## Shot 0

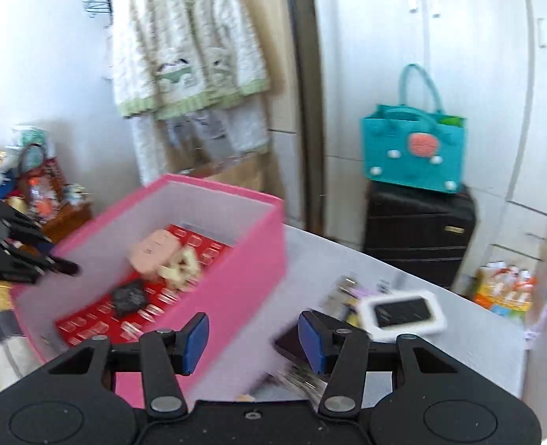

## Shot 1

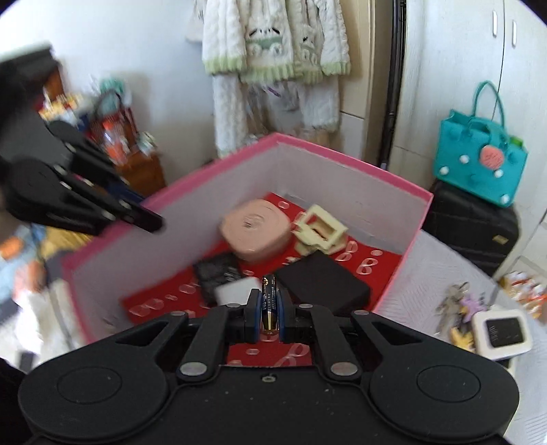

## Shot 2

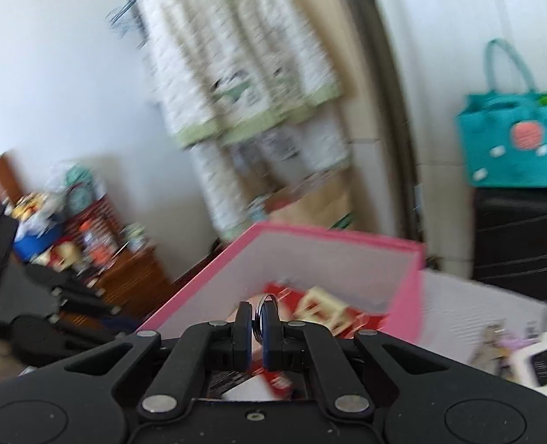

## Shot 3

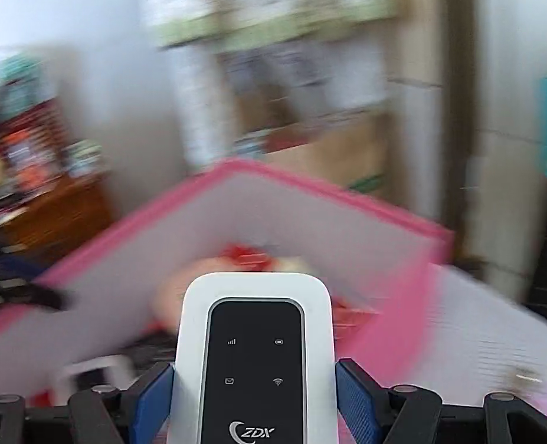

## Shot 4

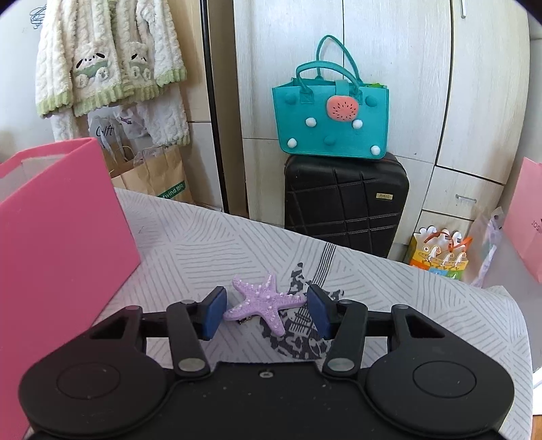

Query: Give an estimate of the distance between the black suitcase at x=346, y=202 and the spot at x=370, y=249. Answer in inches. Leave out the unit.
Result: 7.4
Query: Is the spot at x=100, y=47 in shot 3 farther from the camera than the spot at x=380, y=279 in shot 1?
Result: Yes
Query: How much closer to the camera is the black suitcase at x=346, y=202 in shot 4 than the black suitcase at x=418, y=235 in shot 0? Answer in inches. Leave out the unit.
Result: 5.5
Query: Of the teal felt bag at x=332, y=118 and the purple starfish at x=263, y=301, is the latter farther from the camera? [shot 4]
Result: No
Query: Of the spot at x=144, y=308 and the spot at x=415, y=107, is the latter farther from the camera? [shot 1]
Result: Yes
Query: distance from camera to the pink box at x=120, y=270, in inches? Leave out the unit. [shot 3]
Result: 13.1
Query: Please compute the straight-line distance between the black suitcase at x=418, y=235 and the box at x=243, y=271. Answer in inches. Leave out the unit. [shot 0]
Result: 27.3
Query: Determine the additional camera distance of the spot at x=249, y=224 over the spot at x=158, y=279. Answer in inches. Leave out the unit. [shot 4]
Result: 1.7
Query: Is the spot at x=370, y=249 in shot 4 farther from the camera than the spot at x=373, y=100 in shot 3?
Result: No
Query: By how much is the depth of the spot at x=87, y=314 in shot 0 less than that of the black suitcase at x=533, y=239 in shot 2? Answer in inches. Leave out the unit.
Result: 11.6
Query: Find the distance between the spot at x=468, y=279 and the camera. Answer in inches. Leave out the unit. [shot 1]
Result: 10.2
